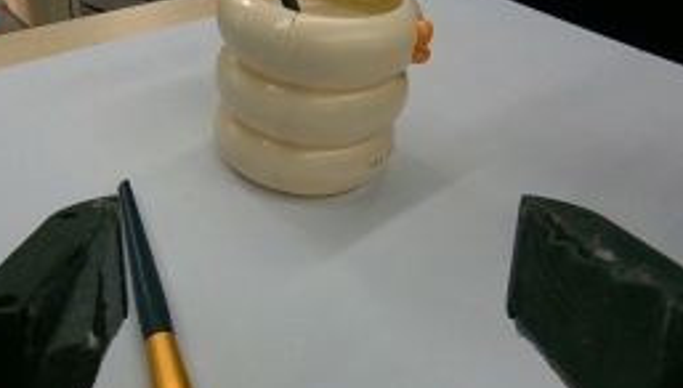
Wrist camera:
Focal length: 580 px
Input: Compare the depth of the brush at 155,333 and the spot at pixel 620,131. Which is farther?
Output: The spot at pixel 620,131, I'd say.
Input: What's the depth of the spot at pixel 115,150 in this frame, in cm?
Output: 32.1 cm, roughly.
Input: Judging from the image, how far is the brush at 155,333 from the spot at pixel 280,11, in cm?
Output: About 14.8 cm.
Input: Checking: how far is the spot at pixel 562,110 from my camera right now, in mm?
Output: The camera is 442 mm from the spot at pixel 562,110.
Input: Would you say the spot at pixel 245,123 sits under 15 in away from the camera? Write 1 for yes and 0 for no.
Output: 1
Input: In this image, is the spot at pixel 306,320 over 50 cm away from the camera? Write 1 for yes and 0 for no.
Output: 0
